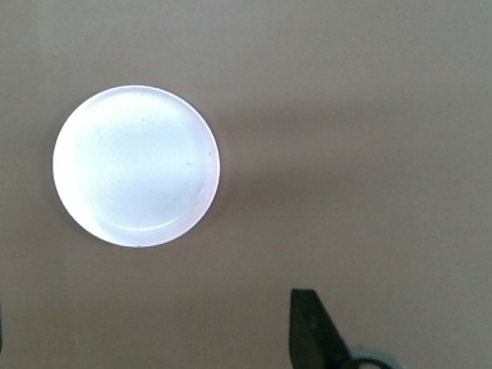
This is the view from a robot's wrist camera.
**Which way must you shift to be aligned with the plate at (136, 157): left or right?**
Left.

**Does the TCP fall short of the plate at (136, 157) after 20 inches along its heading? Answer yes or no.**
No.

